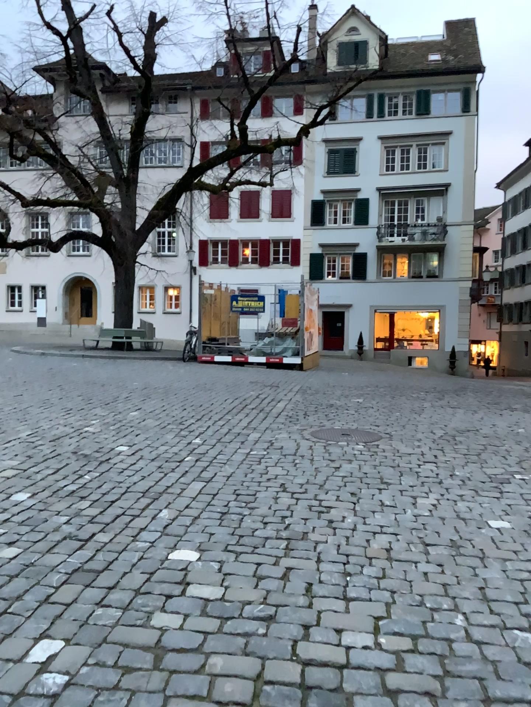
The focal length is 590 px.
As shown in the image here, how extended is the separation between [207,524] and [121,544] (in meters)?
0.57

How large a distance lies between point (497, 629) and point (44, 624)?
1.95m

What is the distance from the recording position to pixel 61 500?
4.05m

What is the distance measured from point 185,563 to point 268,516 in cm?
88

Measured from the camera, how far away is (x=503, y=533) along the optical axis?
369 centimetres

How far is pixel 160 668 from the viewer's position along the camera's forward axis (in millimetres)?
2209

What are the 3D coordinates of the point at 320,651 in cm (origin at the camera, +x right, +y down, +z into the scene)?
(23, 123, 235)

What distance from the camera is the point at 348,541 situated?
3.49 m

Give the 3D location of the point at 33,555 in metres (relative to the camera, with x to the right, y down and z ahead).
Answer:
(-1.25, 1.13, 3.18)

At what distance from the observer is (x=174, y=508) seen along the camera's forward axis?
13.1 ft

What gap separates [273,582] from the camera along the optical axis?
2.92 m

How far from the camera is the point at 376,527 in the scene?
372 centimetres

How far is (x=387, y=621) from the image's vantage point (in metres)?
2.60

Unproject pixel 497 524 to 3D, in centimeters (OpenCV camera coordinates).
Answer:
(151, 116, 381)

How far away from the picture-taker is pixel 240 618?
257 centimetres
